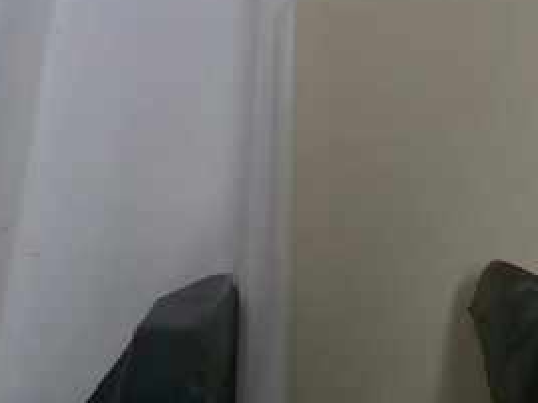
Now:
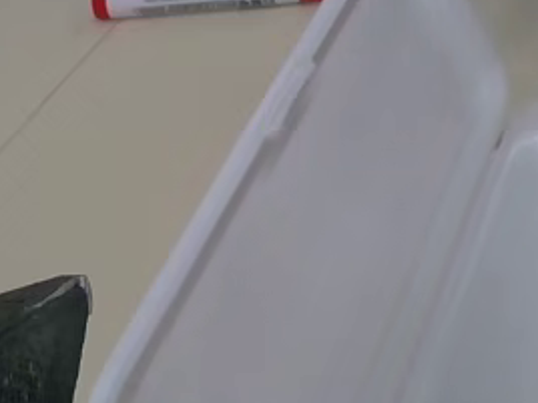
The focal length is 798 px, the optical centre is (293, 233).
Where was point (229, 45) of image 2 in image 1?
out of view
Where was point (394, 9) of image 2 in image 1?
out of view
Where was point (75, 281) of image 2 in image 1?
on the gripper
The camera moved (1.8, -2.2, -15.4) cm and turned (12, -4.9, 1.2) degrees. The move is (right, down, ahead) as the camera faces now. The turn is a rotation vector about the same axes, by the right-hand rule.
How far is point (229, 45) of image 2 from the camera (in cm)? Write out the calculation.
Same point in image 1: out of view, so can't triangulate
Depth ≈ 35.3 cm
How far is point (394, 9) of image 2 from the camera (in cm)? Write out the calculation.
Same point in image 1: out of view, so can't triangulate
Depth ≈ 23.9 cm
